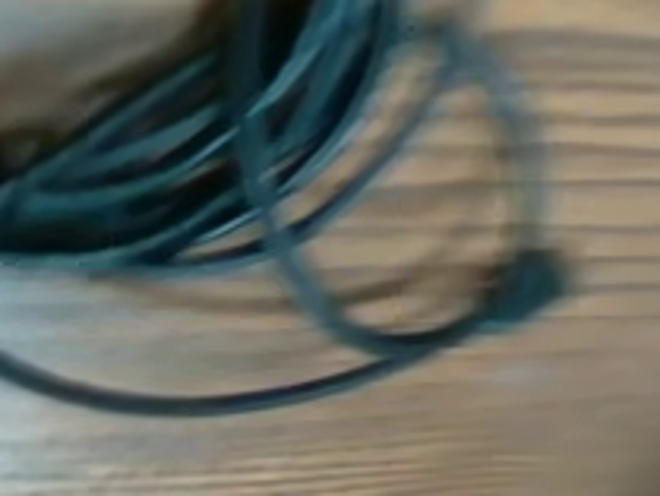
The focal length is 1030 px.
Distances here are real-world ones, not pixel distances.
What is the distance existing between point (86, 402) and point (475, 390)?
0.322 feet

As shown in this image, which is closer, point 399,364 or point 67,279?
point 67,279

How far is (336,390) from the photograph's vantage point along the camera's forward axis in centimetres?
23.5

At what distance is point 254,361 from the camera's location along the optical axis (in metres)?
0.220

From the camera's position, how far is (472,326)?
9.55 inches

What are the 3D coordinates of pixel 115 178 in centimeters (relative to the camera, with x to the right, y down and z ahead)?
(-3.6, -1.2, 17.6)

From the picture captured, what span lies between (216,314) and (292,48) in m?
0.059

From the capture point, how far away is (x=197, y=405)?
0.720 feet

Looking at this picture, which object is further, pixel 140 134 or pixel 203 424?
pixel 203 424

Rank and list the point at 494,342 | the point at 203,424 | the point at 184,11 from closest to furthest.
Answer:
the point at 184,11 → the point at 203,424 → the point at 494,342

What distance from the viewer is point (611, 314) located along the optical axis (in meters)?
0.264

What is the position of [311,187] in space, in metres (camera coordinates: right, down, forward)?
(-0.003, -0.012, 0.204)

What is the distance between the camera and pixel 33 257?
18.1 centimetres

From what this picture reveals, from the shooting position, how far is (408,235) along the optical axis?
22.0 centimetres

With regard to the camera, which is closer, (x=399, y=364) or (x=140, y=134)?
(x=140, y=134)

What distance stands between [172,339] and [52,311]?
0.084 ft

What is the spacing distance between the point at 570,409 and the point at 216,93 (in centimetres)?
14.9

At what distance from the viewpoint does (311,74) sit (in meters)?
0.181

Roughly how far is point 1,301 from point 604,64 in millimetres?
132

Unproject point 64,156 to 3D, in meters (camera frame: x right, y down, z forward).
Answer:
(-0.043, -0.015, 0.173)

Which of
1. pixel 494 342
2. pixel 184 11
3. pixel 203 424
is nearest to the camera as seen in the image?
pixel 184 11

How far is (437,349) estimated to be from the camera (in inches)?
9.51

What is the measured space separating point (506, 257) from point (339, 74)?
0.074 m
